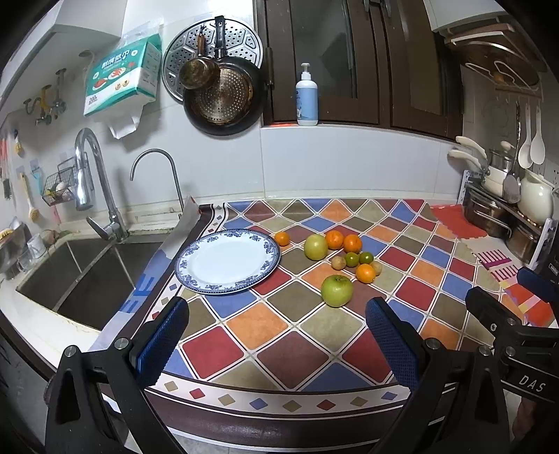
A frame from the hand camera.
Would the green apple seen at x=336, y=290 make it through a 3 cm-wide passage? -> No.
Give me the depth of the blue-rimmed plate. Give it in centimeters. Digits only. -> 43.1
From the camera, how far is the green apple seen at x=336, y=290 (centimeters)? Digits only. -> 30.1
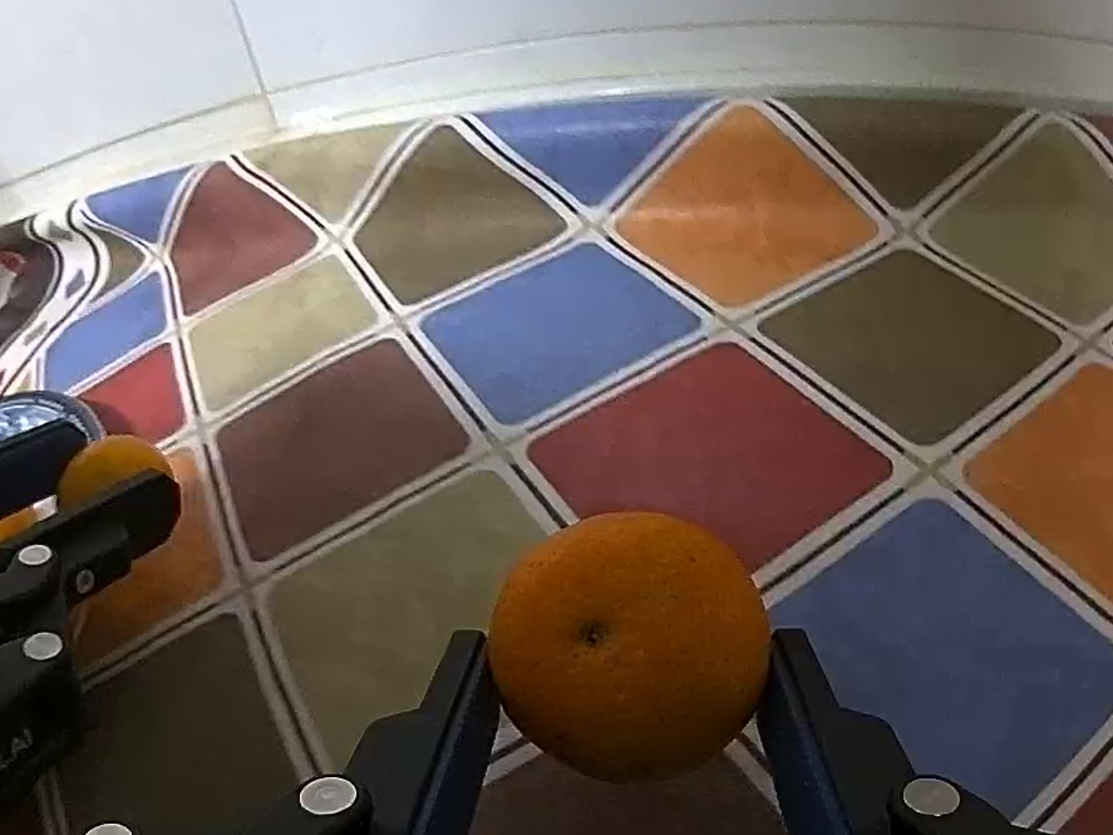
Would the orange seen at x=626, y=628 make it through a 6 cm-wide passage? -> Yes.
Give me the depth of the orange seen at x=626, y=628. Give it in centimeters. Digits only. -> 10.3
